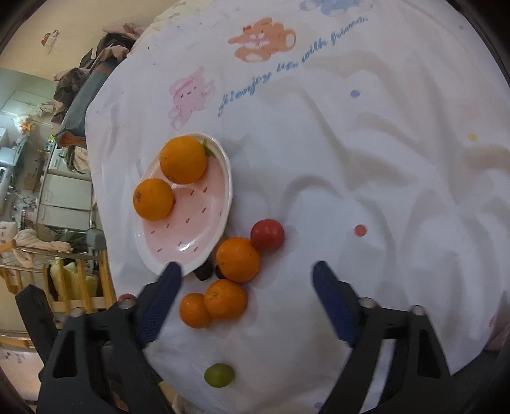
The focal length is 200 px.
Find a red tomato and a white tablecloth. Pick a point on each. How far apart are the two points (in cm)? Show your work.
Red tomato: at (267, 235), depth ≈ 16.6 cm
White tablecloth: at (367, 166), depth ≈ 14.0 cm
Difference in the image plane ≈ 10.2 cm
Depth difference = 16.6 − 14.0 = 2.6 cm
Straight-line distance = √(difference in the image plane² + depth difference²) = √(10.2² + 2.6²) = 10.5 cm
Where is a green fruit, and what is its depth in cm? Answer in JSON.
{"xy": [219, 375], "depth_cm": 15.6}
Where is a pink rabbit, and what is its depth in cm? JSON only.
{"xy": [188, 94], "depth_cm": 29.9}
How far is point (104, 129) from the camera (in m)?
0.403
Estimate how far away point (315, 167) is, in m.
0.168
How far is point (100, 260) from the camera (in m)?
1.219
